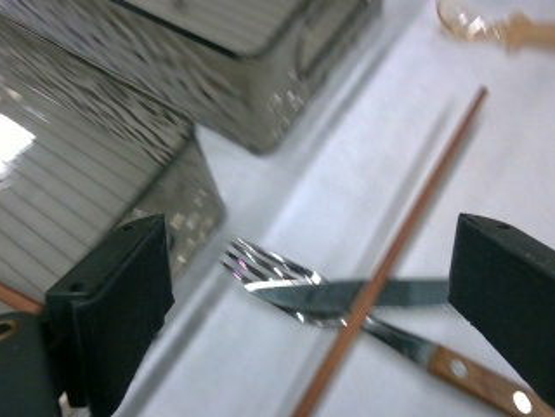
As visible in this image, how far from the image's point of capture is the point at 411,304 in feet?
0.574

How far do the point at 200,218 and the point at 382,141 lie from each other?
11.5 cm

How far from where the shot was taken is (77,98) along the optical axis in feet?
0.679

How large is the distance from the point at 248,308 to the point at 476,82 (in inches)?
7.69

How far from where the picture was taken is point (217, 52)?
6.08 inches

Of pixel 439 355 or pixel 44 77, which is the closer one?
pixel 439 355

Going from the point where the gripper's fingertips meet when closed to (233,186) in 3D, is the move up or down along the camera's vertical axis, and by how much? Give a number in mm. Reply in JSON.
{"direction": "up", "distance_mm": 20}

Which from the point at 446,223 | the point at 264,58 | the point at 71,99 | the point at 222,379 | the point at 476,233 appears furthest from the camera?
the point at 71,99

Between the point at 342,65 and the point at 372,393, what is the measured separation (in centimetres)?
19.2

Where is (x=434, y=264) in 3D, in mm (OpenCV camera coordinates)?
(79, 29, 189)

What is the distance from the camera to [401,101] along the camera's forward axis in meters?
0.231

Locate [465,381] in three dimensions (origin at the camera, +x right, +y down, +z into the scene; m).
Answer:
(0.079, 0.073, 0.157)

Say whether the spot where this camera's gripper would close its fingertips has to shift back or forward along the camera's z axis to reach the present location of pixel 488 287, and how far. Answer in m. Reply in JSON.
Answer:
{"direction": "back", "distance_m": 0.028}

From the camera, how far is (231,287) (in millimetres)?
191

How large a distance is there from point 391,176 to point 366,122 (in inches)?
1.52

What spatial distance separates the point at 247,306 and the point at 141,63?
0.472 ft

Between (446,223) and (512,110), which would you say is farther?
(512,110)

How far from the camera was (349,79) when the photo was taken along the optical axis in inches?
9.47

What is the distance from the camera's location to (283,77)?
18.0cm

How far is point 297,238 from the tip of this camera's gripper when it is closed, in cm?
8.6

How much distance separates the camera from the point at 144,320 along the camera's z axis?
0.268ft

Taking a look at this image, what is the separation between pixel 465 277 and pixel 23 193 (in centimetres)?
23.2

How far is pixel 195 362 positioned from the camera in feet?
0.581

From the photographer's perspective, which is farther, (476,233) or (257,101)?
(257,101)

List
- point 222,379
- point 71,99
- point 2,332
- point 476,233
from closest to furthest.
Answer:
point 2,332, point 476,233, point 222,379, point 71,99

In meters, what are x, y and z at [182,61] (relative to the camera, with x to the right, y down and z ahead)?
(-0.045, -0.070, 0.180)

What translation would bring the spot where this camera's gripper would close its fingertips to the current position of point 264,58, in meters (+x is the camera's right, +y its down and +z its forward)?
(-0.016, -0.068, 0.039)
